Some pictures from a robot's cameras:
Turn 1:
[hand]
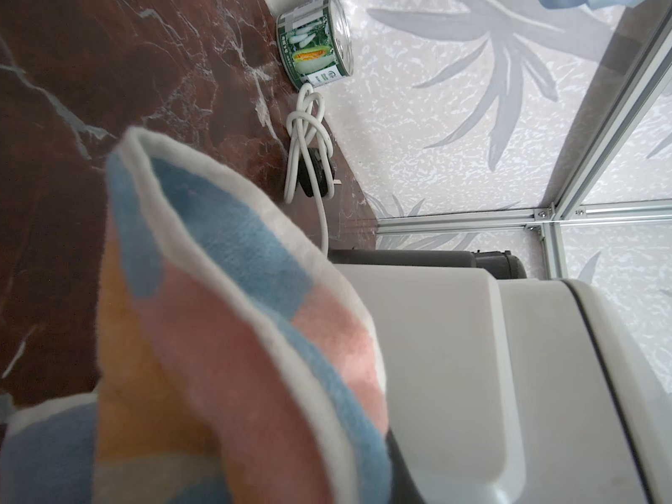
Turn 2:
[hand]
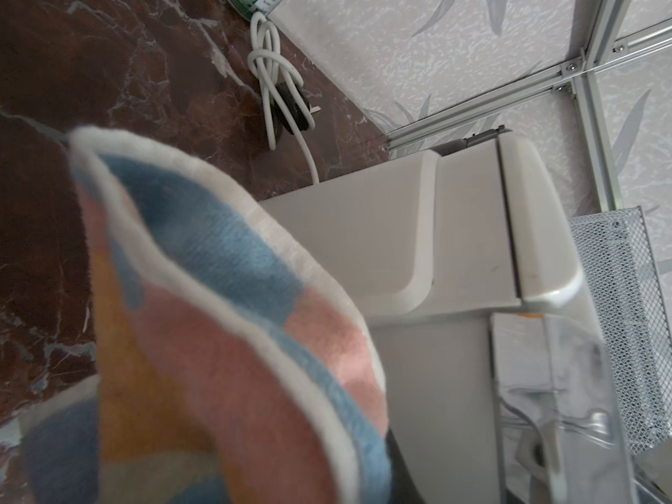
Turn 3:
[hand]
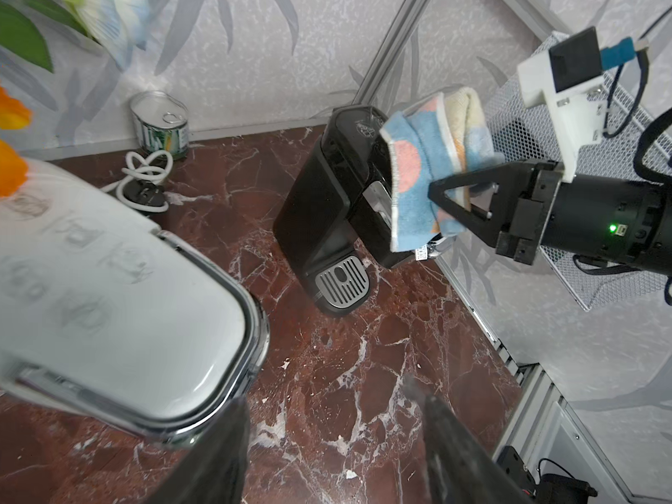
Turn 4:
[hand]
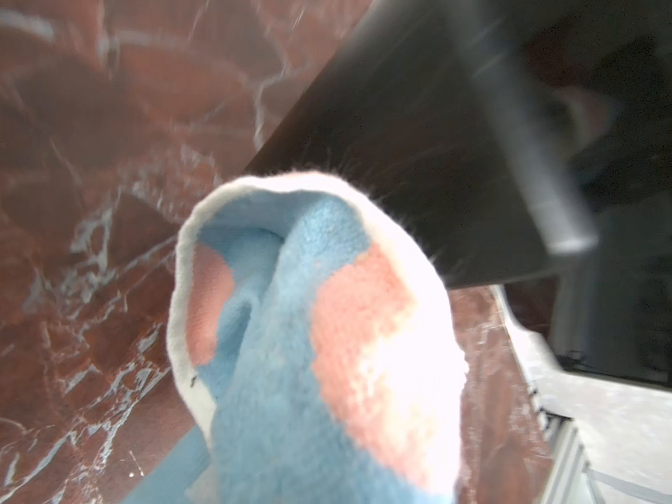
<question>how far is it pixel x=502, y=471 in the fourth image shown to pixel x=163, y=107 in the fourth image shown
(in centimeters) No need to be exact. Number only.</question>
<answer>51</answer>
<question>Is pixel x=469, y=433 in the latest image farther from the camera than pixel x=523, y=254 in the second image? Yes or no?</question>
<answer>Yes.</answer>
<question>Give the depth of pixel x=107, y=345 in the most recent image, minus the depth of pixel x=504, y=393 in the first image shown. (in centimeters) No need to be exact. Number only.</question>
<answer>5</answer>
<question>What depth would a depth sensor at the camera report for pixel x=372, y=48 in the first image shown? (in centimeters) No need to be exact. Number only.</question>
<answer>36</answer>
